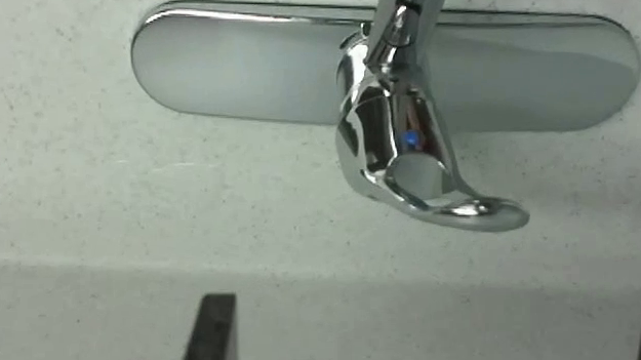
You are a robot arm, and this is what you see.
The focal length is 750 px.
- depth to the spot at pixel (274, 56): 0.382 m.
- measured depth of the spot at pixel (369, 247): 0.452 m.
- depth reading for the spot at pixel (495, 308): 0.449 m.
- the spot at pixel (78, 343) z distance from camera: 0.404 m.
